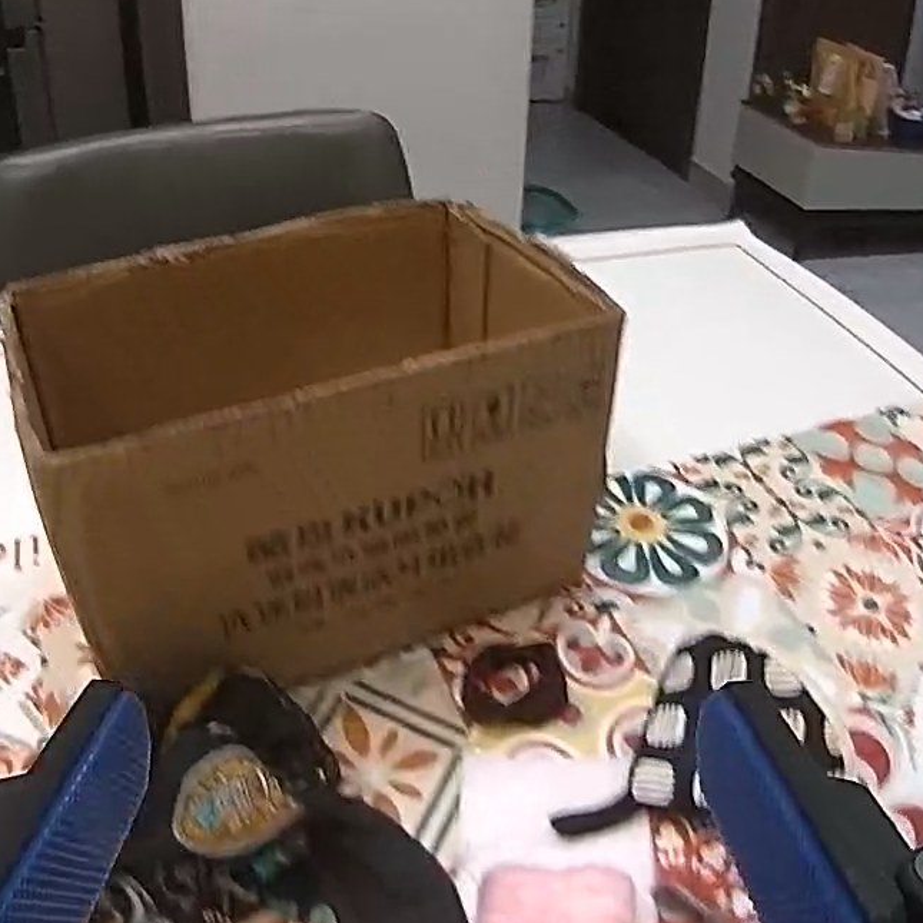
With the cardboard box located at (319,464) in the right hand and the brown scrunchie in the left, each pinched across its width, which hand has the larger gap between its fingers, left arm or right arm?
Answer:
right arm
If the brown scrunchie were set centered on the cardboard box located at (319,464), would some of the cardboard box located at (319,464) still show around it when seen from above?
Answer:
yes
